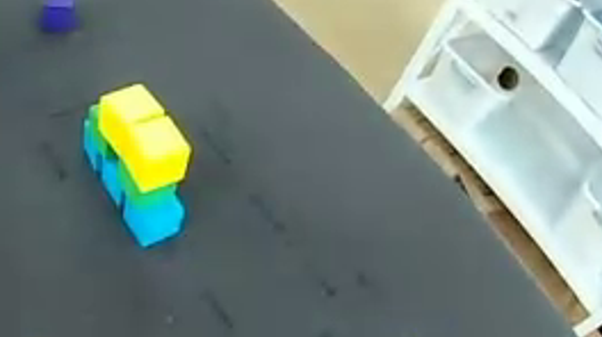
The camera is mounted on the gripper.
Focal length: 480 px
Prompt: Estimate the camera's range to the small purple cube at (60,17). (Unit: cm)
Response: 45 cm.

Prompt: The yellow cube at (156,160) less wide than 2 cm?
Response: No.

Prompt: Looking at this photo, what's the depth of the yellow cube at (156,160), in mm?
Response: 277 mm.

